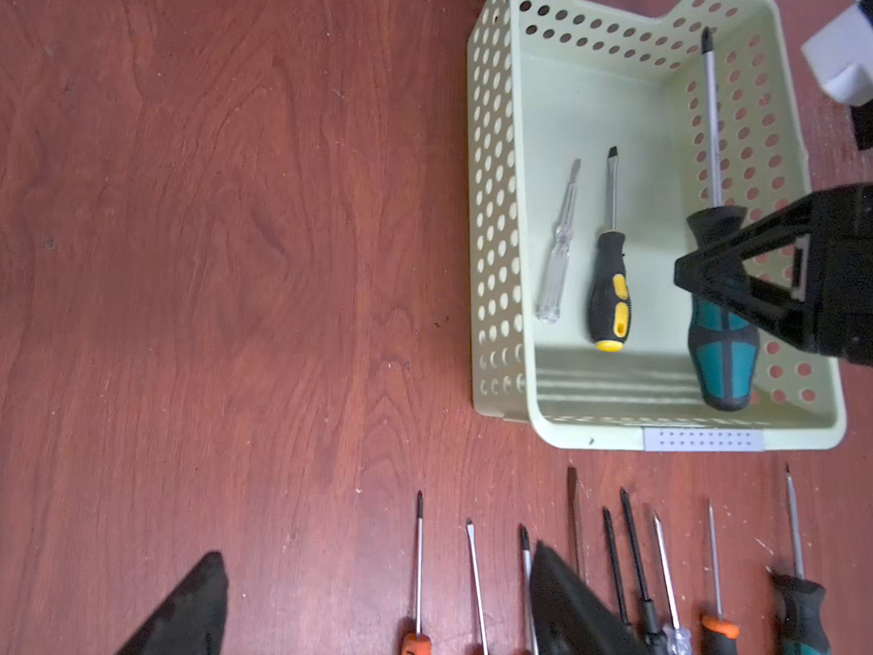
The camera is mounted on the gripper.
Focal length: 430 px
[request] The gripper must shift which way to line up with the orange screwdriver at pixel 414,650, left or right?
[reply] right
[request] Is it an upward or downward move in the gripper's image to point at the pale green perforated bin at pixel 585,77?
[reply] up
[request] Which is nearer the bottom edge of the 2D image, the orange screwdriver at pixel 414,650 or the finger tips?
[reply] the orange screwdriver at pixel 414,650
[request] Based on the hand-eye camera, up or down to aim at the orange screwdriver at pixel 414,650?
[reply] down
